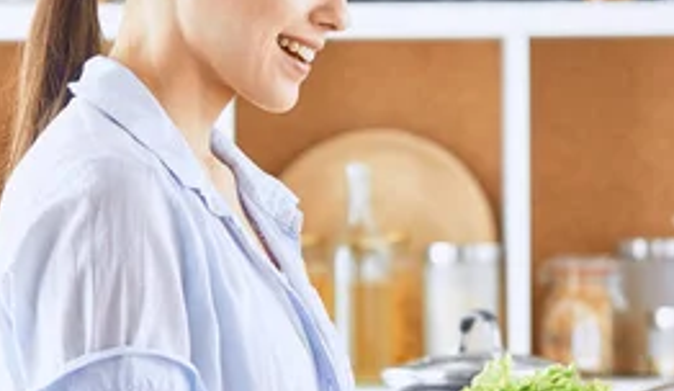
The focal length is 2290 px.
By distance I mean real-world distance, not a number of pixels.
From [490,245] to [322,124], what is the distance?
18.9 inches

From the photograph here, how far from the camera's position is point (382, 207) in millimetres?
4548

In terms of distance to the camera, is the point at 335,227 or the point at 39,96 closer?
the point at 39,96

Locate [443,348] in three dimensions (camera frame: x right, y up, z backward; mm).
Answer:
(202, -291, -4353)

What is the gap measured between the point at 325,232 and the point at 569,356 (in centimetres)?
54

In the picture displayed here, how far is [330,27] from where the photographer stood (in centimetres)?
190

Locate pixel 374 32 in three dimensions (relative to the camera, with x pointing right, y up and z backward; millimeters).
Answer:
(69, 302, -4251)

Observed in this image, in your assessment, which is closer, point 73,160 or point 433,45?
point 73,160

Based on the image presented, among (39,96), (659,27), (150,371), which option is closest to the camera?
(150,371)

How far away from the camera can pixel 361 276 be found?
14.3 feet

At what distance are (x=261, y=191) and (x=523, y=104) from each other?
7.29 feet

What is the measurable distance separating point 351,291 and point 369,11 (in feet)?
1.75

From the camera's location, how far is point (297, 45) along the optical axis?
74.1 inches

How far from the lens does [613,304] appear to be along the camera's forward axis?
4423 millimetres

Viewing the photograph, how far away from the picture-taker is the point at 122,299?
1689mm

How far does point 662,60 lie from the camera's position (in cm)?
463

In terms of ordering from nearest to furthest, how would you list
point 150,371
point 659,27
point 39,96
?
point 150,371
point 39,96
point 659,27

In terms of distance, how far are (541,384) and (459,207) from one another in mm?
2153

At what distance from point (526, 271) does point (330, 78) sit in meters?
0.62

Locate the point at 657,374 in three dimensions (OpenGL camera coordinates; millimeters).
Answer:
(609, -341, -4336)

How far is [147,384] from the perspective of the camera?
1679 mm

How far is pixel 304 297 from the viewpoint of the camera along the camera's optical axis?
1.93 meters

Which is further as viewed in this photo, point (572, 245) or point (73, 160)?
point (572, 245)
